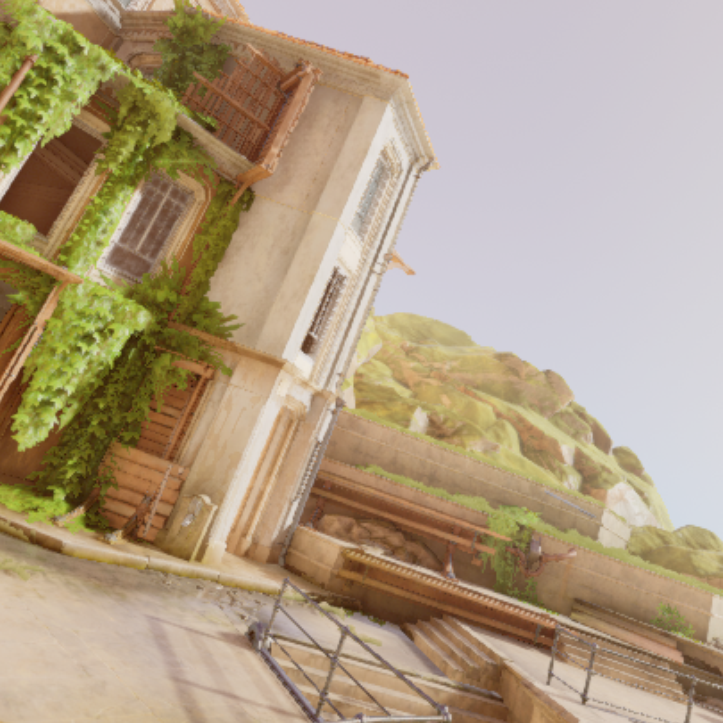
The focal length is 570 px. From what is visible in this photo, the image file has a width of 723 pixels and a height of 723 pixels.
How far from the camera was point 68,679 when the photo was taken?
6204mm

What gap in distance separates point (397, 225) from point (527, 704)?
12.5 m

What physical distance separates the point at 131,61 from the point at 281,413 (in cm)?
1127

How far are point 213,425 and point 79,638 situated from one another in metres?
6.25

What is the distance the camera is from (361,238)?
1664cm

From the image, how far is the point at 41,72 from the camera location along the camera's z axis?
1173cm

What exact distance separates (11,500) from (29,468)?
3.44ft

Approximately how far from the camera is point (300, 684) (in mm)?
9646

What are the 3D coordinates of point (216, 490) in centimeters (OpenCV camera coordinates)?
(-303, 268, 1297)

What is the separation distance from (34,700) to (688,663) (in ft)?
51.0

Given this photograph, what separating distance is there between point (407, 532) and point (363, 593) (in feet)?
10.8

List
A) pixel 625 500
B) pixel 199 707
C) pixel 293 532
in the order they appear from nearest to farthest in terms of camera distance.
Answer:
pixel 199 707, pixel 293 532, pixel 625 500

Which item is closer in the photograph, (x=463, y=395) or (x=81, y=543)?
(x=81, y=543)

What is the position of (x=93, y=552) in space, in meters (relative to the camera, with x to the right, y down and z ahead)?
(-4.57, 3.23, 10.77)

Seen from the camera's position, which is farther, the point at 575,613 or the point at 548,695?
the point at 575,613

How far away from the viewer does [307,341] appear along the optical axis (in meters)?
17.0

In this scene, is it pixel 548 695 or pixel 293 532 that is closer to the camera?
pixel 548 695

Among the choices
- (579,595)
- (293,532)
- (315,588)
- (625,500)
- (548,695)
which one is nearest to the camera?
(548,695)

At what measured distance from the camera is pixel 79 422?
1308cm

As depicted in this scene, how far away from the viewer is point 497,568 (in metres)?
16.9

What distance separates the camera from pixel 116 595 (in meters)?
9.32

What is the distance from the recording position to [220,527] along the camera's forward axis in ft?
42.6

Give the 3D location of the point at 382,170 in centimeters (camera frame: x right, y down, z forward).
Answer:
(71, -593, 1708)
